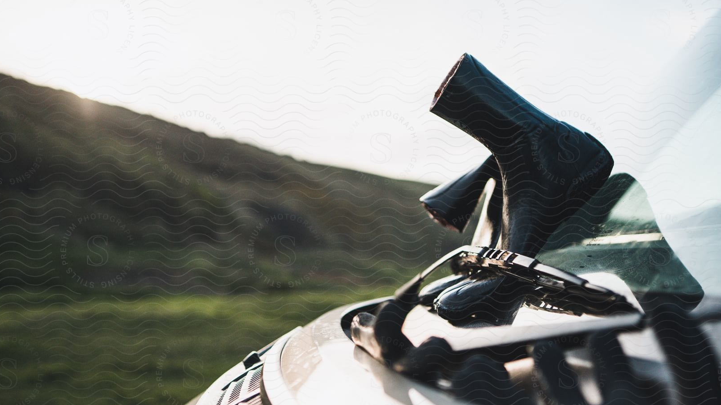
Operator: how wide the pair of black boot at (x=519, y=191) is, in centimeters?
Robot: About 21.0 cm, judging by the image.
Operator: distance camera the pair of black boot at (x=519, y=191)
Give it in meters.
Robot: The pair of black boot at (x=519, y=191) sits about 0.679 m away.
